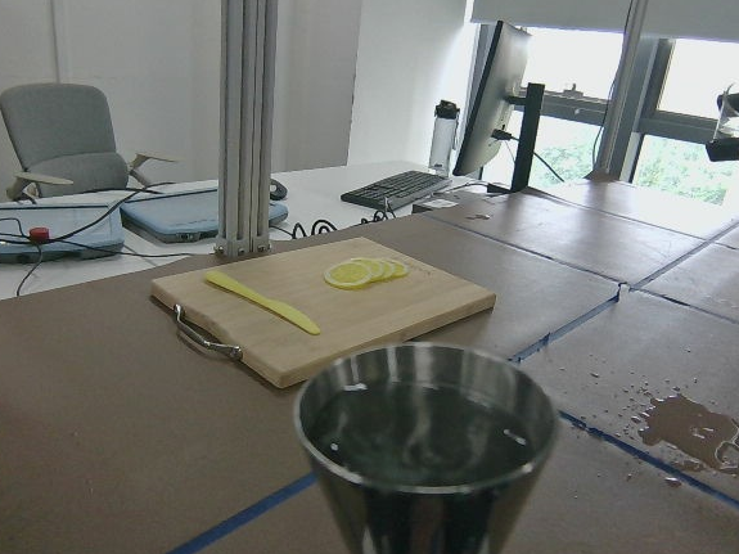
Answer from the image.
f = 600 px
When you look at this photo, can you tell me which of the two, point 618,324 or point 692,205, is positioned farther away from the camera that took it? point 692,205
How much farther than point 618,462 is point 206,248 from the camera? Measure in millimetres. 615
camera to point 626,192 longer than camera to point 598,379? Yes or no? yes
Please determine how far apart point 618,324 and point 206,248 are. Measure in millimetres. 710
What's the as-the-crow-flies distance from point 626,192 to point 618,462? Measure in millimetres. 1156
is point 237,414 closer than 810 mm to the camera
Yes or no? yes
